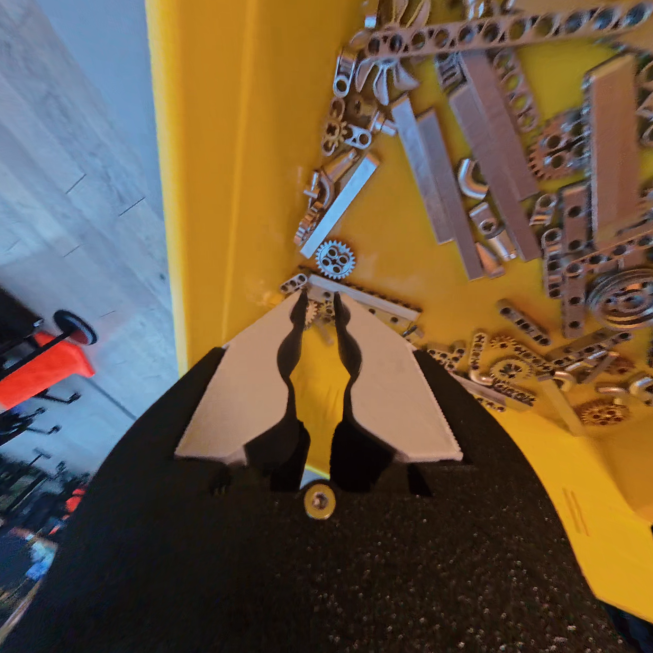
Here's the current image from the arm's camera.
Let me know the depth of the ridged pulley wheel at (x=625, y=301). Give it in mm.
About 140mm from the camera.

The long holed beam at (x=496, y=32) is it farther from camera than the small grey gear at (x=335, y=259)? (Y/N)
N

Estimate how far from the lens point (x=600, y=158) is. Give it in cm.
Depth: 10.9cm.

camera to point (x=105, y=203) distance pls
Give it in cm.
Its depth is about 101.6cm.

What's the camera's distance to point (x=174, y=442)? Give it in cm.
6.6cm.

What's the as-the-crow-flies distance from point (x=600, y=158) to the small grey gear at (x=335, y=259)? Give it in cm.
Somewhere around 12.3cm.

